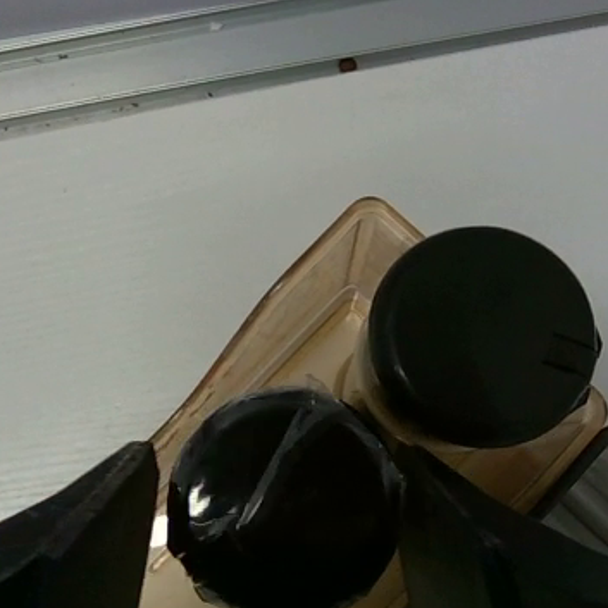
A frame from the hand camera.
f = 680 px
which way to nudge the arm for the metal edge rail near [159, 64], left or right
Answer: Left.
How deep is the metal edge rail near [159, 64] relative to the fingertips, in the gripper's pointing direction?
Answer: 16.8 centimeters.
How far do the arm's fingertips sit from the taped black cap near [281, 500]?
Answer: 3.8 centimeters.
